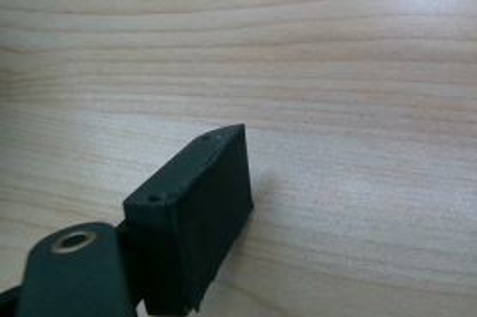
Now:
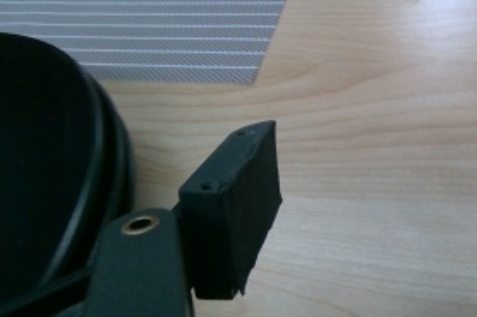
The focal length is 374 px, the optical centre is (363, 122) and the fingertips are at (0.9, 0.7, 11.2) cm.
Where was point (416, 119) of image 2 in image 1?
[381, 25]
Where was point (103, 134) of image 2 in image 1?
out of view
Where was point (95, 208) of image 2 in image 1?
out of view
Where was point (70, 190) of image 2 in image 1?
out of view
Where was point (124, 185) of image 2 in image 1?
out of view
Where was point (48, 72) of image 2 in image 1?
out of view
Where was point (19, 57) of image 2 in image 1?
out of view
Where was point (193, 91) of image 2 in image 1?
out of view
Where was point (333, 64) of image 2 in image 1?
out of view
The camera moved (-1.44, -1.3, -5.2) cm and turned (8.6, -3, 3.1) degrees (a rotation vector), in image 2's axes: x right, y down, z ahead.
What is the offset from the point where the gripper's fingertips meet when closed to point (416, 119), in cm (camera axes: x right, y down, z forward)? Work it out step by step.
Same point in image 1: (381, 25)
Lens distortion: small
Corrected for the turn = (381, 25) rotated by (-8.6, 3, -3.1) degrees = (396, 82)
Parallax in y = 82 - 119 = -37 px
Pixels from centre = 82 - 122 = -40 px
Depth = (focal length · move down - pixels from centre · move ahead) / parallax = (374 · (-1.3) - (-40) · (-5.2)) / (-37) = (-486.2 - 208) / (-37) = -694.2 / (-37) = 18.8 cm
Right of the camera = (x - centre x) · depth / focal length = (416 - 363) · 18.8 / 374 = 2.7 cm
Down from the camera = (y - centre y) · depth / focal length = (119 - 122) · 18.8 / 374 = -0.2 cm
From the fingertips = (right, down, depth) - fingertips = (2.7, -0.2, 18.8) - (0.9, 0.7, 11.2) = (1.8, -0.9, 7.6) cm
Would the fingertips close on that exact spot? no
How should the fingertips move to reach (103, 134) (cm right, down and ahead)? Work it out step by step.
Same point in image 1: out of view, so can't triangulate
Depth by eye ≈ 13.9 cm
Right of the camera = (x - centre x) · depth / focal length = (103 - 363) · 13.9 / 374 = -9.7 cm
Down from the camera = (y - centre y) · depth / focal length = (134 - 122) · 13.9 / 374 = 0.4 cm
From the fingertips = (right, down, depth) - fingertips = (-9.7, 0.4, 13.9) - (0.9, 0.7, 11.2) = (-10.6, -0.3, 2.7) cm
Would the fingertips close on that exact spot? no
